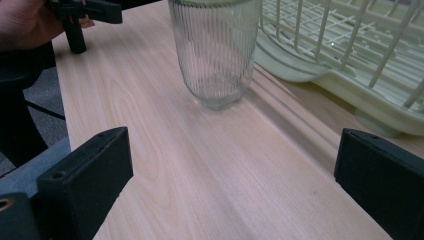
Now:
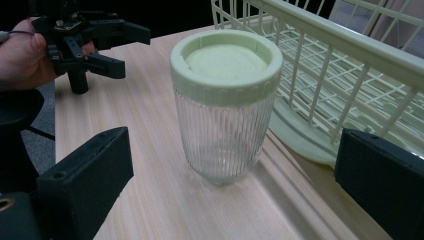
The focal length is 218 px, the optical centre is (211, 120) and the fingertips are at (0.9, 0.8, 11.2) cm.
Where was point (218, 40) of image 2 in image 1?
out of view
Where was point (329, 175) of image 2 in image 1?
[315, 94]
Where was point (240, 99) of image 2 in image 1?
out of view
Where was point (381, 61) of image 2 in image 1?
out of view
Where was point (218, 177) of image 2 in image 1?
[214, 98]
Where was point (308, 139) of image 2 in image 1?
[296, 69]
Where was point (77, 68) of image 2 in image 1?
[76, 12]
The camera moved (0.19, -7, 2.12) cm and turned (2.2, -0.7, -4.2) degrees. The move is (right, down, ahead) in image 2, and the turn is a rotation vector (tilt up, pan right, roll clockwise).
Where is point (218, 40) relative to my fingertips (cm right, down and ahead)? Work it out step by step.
Match in image 1: out of view, so can't triangulate
Depth ≈ 17.8 cm
Right of the camera = (x - centre x) · depth / focal length = (218 - 211) · 17.8 / 218 = 0.6 cm
Down from the camera = (y - centre y) · depth / focal length = (40 - 120) · 17.8 / 218 = -6.5 cm
From the fingertips = (right, down, depth) - fingertips = (0.6, -6.5, 17.8) - (0.9, 0.8, 11.2) = (-0.3, -7.3, 6.6) cm
Is that point where the fingertips would close? no
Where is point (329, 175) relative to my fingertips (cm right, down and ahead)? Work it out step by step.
Match in image 1: (315, 94)
Lens distortion: small
Without the rotation = (315, 94) rotated by (-2.2, 0.7, 4.2) degrees = (319, 110)
Shift in y = 110 - 175 = -65 px
Pixels from centre = 110 - 120 = -10 px
Depth = (focal length · move down - pixels from centre · move ahead) / shift = (218 · (-7) - (-10) · 2.12) / (-65) = (-1526 - (-21.2)) / (-65) = -1504.8 / (-65) = 23.2 cm
Right of the camera = (x - centre x) · depth / focal length = (329 - 211) · 23.2 / 218 = 12.6 cm
Down from the camera = (y - centre y) · depth / focal length = (175 - 120) · 23.2 / 218 = 5.9 cm
From the fingertips = (right, down, depth) - fingertips = (12.6, 5.9, 23.2) - (0.9, 0.8, 11.2) = (11.7, 5.1, 12.0) cm
Is that point where the fingertips would close? no
